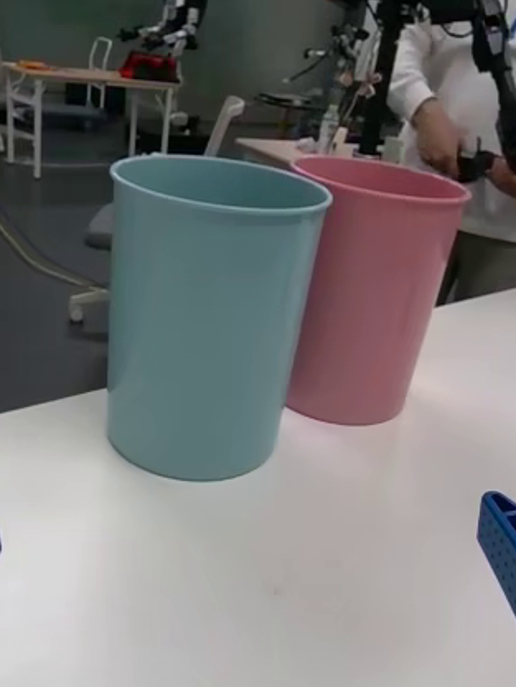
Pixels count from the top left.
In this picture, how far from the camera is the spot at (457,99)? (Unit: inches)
About 44.3 inches from the camera.
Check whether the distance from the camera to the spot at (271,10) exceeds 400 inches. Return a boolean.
False
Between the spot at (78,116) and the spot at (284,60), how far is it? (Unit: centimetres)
They're about 195.9 centimetres apart.
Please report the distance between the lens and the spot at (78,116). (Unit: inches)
It's about 188.6 inches away.
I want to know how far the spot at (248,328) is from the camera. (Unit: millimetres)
It's roughly 408 millimetres from the lens.
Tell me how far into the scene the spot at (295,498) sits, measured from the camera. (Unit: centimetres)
I'd estimate 46.6 centimetres.
